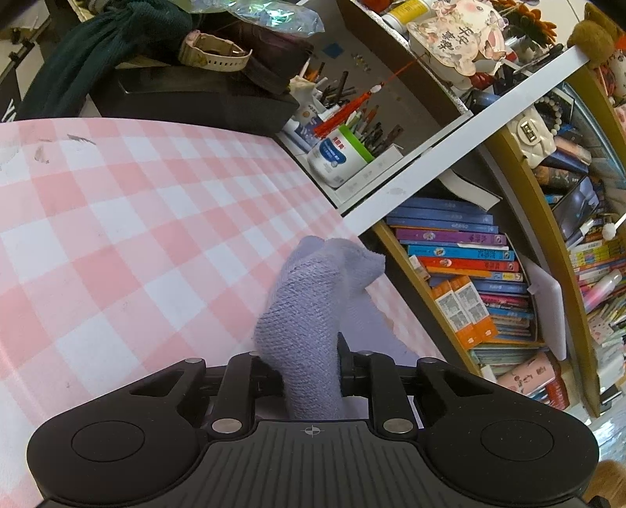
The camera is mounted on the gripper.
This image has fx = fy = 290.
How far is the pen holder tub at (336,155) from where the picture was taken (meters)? Close to 0.489 meters.
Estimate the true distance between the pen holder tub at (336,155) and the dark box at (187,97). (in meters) About 0.308 meters, straight-line.
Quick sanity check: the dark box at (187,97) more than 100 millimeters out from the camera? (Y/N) Y
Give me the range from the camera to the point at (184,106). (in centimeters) It's roughly 23.5 centimeters from the lens.
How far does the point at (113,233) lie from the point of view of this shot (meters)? I'd estimate 0.116 meters.
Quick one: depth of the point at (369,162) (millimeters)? Somewhere near 500 millimeters.
